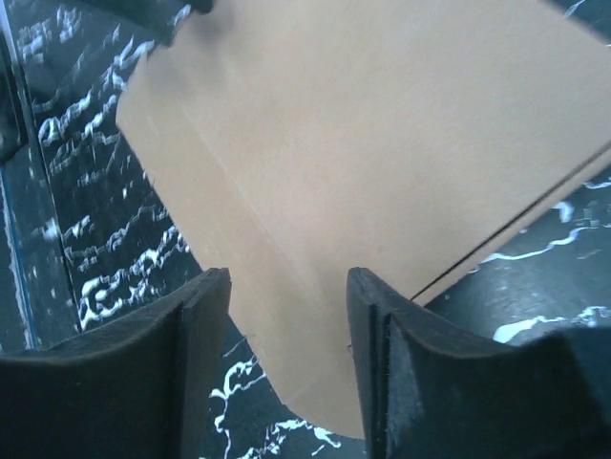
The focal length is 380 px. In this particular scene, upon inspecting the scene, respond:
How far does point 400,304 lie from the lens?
10.2cm

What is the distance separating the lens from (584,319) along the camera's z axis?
205 millimetres

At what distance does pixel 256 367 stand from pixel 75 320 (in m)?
0.21

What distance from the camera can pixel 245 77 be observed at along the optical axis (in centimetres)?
24.1

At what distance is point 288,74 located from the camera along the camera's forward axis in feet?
0.75

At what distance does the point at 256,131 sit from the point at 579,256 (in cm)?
20.2

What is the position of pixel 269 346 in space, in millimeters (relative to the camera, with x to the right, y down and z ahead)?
(-22, 67, 222)

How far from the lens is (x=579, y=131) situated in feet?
0.54

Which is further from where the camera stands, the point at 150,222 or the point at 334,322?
the point at 150,222

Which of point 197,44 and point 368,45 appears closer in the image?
point 368,45

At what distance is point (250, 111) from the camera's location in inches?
9.31

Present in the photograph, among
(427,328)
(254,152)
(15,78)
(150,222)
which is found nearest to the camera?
(427,328)

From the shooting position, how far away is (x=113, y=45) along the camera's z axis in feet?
1.31

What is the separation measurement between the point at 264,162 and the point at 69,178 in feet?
0.94

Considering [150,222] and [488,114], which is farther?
[150,222]

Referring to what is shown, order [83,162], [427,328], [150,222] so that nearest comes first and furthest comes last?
[427,328] → [150,222] → [83,162]

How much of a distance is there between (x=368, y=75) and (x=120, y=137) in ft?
0.91

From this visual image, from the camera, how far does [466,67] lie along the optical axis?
0.614 feet

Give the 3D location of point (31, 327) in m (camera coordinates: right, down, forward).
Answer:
(-0.290, 0.100, 0.393)

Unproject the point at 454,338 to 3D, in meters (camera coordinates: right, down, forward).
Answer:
(0.032, 0.023, 0.080)

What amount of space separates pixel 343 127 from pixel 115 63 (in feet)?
1.03

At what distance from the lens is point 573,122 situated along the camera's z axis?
0.17m

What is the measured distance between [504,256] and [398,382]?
17.5cm
